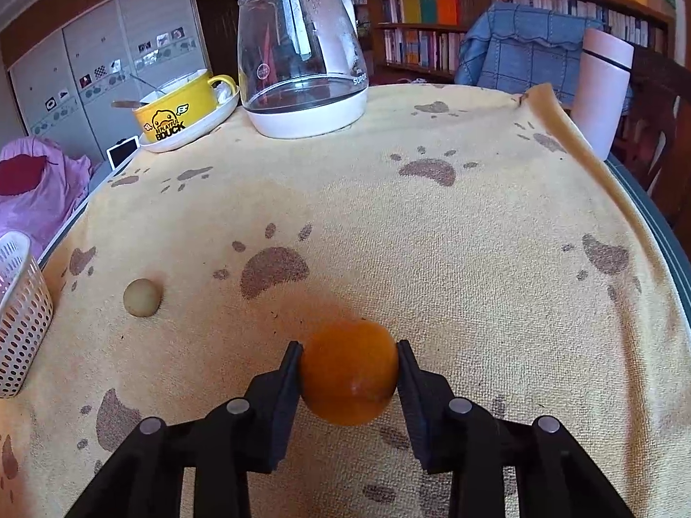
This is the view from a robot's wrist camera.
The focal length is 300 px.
How much is the width of the orange at x=350, y=358?
(A) 3 centimeters
(B) 7 centimeters
(C) 2 centimeters
(D) 16 centimeters
(A) 3 centimeters
